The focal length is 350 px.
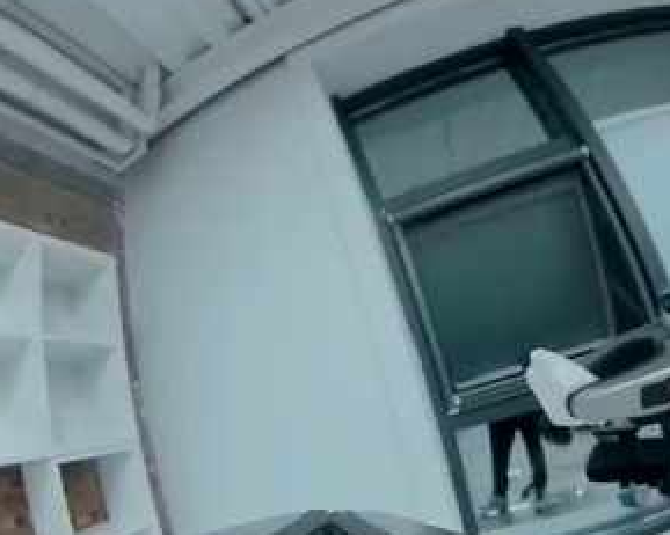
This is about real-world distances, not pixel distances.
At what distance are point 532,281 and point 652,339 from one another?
118.9 cm

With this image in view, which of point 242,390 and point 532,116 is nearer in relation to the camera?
point 242,390

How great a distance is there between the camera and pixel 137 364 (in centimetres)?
141.3

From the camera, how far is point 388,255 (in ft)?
4.42

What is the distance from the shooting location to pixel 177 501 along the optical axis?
117.9cm

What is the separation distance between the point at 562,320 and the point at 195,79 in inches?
75.25

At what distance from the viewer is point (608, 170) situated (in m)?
1.19

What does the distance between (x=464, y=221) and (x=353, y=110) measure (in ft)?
2.64

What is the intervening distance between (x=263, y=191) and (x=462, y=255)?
84.9 cm

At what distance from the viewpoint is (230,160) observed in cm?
150.6

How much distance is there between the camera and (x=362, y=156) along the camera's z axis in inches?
66.64

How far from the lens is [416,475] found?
0.93m

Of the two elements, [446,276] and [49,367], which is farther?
[446,276]

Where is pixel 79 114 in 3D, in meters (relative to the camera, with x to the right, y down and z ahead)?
(-1.007, -0.662, 1.223)

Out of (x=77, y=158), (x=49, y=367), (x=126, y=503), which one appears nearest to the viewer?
(x=126, y=503)

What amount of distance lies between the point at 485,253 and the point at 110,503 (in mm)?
1711

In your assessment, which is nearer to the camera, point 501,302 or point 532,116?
point 501,302

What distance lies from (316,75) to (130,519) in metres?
1.84

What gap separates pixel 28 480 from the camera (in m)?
0.68

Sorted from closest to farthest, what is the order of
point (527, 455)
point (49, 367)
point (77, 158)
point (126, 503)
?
point (126, 503) < point (49, 367) < point (527, 455) < point (77, 158)

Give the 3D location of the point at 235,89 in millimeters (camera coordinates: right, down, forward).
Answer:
(-466, -872, 1626)

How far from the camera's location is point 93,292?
1.13m

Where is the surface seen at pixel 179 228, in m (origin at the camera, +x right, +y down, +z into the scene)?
(-0.689, -0.193, 1.513)
